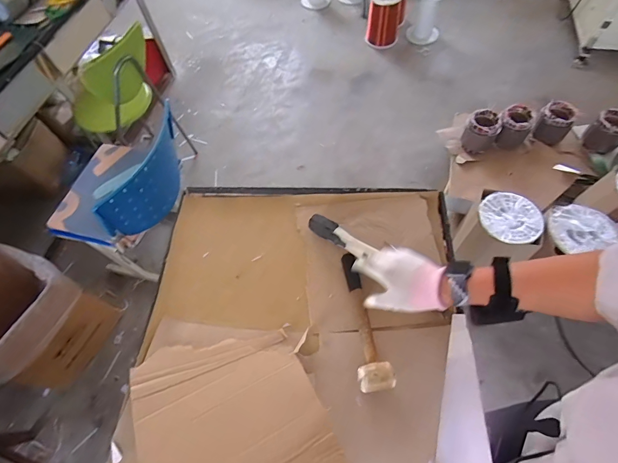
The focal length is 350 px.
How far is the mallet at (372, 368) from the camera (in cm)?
65.6
